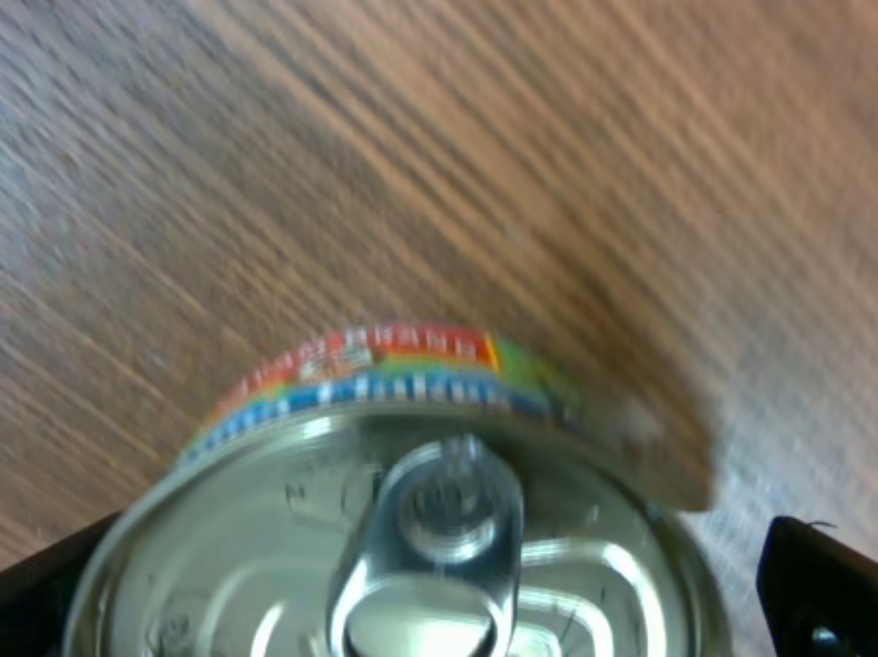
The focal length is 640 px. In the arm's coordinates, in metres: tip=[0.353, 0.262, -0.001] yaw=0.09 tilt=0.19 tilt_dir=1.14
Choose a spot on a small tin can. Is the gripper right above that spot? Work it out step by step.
Small tin can: at (397, 517)
Spot straight below the gripper: (448, 512)
Offset right in the image ≈ -0.008 m
Offset up in the image ≈ 0.018 m
Image right, in the arm's axes = (cos(yaw), sin(yaw)) = (cos(0.09), sin(0.09)) = (0.996, 0.090)
Image up, in the arm's axes = (-sin(yaw), cos(yaw)) = (-0.090, 0.996)
Move = offset right × image right + offset up × image up = -0.008 × (0.996, 0.090) + 0.018 × (-0.090, 0.996) = (-0.010, 0.017) m
Target = tip + move = (0.353, 0.262) + (-0.010, 0.017) = (0.343, 0.279) m
Distance to move = √((-0.010)² + 0.017²) = 0.01972 m
Lined up (within 0.02 m)? 0.01972 < 0.02, so yes
